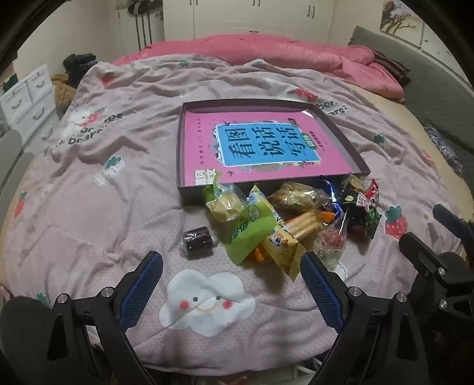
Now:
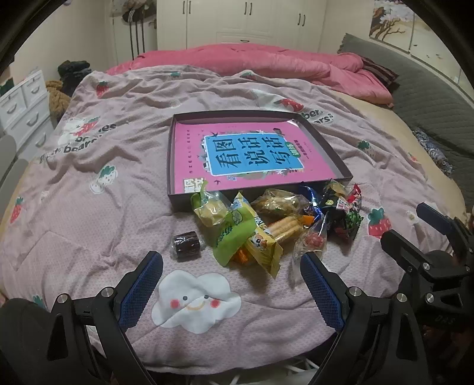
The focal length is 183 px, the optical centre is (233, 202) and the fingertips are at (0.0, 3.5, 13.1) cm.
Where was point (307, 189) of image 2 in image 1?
[326, 183]
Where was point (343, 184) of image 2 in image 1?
[361, 180]
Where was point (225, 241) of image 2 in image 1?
[240, 238]
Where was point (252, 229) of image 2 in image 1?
[271, 226]
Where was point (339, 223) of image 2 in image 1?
[357, 220]
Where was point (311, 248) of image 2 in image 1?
[331, 248]
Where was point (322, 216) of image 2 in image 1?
[342, 212]
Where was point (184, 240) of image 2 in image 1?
[195, 236]
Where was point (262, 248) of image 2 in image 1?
[282, 248]
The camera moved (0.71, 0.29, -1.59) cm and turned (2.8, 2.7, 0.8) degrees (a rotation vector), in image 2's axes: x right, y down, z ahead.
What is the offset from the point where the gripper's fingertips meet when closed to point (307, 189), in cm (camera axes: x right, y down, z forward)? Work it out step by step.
Match in image 1: (326, 183)
Lens distortion: too large to triangulate
Estimated depth ≈ 23.2 cm
Right of the camera ≈ 10.1 cm
Down from the camera ≈ -1.8 cm
From the fingertips = (right, down, depth) − fingertips = (10.1, -1.8, 23.2) − (0.0, 3.5, 13.1) = (10.1, -5.3, 10.1) cm
Is that point where the fingertips would close? no
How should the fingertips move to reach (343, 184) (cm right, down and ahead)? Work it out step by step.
Match in image 1: (361, 180)
Lens distortion: too large to triangulate
Estimated depth ≈ 27.7 cm
Right of the camera ≈ 19.2 cm
Down from the camera ≈ -3.1 cm
From the fingertips = (right, down, depth) − fingertips = (19.2, -3.1, 27.7) − (0.0, 3.5, 13.1) = (19.2, -6.6, 14.6) cm
Is that point where the fingertips would close? no
